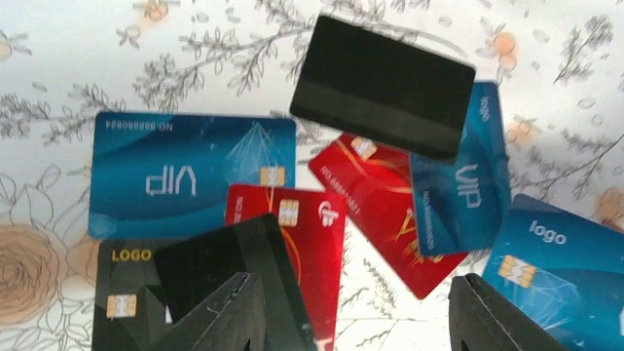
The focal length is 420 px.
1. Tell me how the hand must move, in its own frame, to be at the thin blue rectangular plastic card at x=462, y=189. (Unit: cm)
Right by 5.2 cm, down by 3.8 cm, forward by 11.1 cm
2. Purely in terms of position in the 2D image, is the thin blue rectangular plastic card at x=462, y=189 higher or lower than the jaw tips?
Higher
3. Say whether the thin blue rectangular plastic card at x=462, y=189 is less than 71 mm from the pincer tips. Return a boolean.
False
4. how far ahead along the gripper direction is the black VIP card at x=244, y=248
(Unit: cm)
7.6 cm
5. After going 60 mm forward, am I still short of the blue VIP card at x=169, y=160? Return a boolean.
True
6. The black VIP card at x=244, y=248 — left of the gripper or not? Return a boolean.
True
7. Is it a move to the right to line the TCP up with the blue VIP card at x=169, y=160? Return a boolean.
False
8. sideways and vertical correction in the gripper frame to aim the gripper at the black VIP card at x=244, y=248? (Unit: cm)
Left by 5.0 cm, down by 4.8 cm
